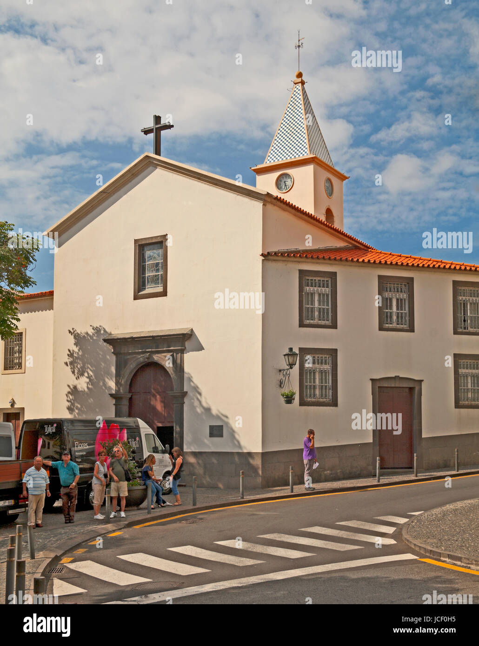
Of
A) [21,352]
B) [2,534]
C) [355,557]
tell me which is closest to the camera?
[355,557]

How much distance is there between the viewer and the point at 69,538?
40.6 ft

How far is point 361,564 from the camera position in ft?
31.4

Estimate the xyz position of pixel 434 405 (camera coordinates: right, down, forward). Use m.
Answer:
(6.70, 2.85, 22.83)

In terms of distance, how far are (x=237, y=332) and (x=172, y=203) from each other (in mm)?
5480

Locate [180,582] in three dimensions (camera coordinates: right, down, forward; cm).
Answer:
(-77, 342, 873)

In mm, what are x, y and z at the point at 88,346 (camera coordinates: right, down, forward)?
(-5538, 845, 24375)

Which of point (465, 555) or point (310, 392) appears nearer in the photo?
point (465, 555)

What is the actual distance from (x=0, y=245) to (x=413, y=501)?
15.4m

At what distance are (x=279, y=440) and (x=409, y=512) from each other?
6.63 meters

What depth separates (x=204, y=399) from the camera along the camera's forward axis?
21359mm

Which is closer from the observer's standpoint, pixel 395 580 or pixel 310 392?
pixel 395 580

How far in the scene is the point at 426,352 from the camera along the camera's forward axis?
75.2ft

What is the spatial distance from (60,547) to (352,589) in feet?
18.8

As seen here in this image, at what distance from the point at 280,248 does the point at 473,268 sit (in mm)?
7134

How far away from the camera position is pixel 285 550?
10805 millimetres

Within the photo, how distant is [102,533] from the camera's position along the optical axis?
43.1 feet

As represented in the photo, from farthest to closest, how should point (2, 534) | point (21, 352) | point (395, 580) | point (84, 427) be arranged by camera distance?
point (21, 352)
point (84, 427)
point (2, 534)
point (395, 580)

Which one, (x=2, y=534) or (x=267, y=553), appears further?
(x=2, y=534)

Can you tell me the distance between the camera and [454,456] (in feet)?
75.8

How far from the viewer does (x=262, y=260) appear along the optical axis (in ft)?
68.4

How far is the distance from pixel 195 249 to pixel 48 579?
47.3 ft

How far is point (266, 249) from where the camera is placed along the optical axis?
21.4 meters
